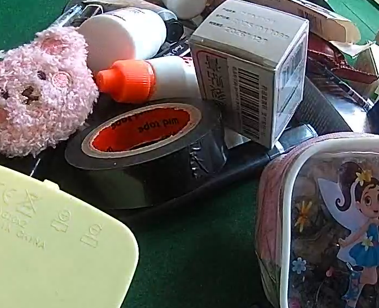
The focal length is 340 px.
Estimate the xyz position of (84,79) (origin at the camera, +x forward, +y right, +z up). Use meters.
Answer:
(0.119, -0.038, 0.029)

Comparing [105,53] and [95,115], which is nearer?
[95,115]

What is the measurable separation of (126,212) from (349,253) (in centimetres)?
8.0

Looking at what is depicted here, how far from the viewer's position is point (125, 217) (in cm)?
11.7

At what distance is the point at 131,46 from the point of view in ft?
0.510

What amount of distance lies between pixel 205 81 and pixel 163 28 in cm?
6.9

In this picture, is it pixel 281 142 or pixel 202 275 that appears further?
pixel 281 142

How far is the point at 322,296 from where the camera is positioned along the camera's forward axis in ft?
0.328

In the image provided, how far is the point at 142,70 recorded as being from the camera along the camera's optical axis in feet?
0.449

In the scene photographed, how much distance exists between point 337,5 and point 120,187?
1.519ft

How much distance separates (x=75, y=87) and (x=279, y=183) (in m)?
0.077

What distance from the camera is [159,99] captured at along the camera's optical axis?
0.141 meters

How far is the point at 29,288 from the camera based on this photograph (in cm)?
7.3

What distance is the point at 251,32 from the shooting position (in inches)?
4.73

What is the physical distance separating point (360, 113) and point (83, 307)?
16.8 centimetres

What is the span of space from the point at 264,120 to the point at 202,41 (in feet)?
0.121

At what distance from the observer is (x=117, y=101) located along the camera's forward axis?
0.138m

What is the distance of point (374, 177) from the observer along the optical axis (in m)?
0.104

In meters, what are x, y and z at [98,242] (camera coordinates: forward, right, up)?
(0.082, -0.023, -0.023)

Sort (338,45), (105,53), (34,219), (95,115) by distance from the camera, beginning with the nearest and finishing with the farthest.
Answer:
1. (34,219)
2. (95,115)
3. (105,53)
4. (338,45)

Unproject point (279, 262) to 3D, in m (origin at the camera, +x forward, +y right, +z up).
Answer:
(0.092, 0.027, -0.030)

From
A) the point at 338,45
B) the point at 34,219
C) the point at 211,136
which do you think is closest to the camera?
the point at 34,219

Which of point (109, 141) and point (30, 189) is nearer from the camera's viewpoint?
point (30, 189)
